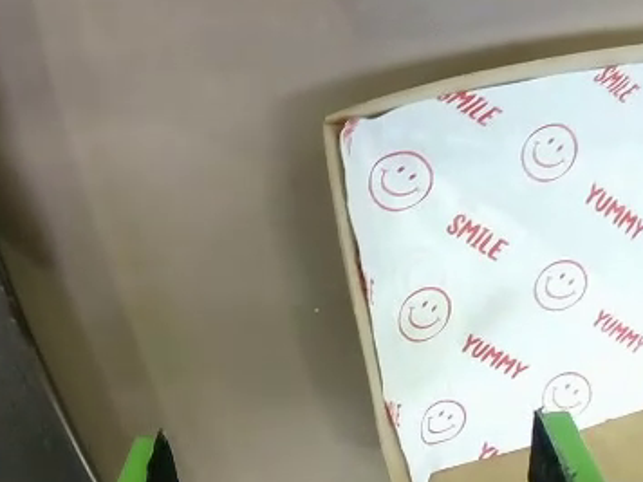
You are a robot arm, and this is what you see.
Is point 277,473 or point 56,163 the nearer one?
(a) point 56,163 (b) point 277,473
a
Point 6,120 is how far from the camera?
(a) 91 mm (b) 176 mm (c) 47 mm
b
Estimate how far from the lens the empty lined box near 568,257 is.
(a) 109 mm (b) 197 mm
b
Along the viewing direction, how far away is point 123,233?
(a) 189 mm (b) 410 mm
a
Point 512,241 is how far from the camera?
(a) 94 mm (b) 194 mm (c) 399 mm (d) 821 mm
b
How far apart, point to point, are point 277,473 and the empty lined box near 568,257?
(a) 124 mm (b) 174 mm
a
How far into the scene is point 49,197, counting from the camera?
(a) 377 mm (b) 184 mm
b
